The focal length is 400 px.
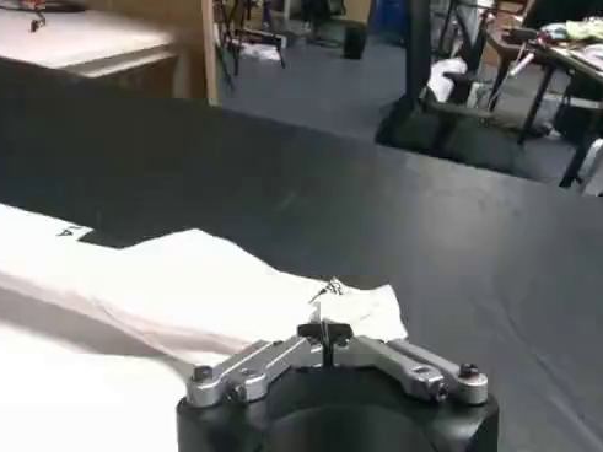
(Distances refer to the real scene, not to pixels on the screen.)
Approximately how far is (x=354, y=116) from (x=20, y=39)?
2.711 m

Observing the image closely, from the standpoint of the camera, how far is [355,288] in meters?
0.322

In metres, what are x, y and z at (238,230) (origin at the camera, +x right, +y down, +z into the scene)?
(-0.058, 0.004, 0.372)

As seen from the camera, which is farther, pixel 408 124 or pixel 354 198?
pixel 408 124

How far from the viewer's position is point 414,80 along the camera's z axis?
147.8 cm

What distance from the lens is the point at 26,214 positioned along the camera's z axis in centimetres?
35.2

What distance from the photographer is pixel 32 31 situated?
972mm

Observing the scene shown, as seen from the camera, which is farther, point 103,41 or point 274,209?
point 103,41

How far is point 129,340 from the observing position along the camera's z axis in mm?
253

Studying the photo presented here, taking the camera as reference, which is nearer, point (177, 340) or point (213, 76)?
point (177, 340)

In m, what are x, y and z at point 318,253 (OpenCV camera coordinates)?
(0.015, 0.025, 0.355)

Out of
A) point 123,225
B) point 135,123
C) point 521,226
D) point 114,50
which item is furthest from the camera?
point 114,50

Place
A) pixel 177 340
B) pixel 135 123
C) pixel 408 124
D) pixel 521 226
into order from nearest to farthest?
pixel 177 340
pixel 521 226
pixel 135 123
pixel 408 124

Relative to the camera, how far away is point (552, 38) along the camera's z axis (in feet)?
5.841

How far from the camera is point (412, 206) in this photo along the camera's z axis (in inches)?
17.42

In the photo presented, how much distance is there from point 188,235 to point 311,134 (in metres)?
0.309

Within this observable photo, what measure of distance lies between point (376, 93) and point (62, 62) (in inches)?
138.06

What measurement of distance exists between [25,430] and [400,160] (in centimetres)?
48.0

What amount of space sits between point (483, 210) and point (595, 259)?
11.6 centimetres

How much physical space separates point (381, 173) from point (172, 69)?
957 millimetres

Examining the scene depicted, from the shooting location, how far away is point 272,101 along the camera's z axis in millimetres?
3418

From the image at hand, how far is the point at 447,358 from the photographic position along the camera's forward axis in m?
0.274

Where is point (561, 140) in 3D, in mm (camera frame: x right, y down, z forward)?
(2169, -709, 3303)
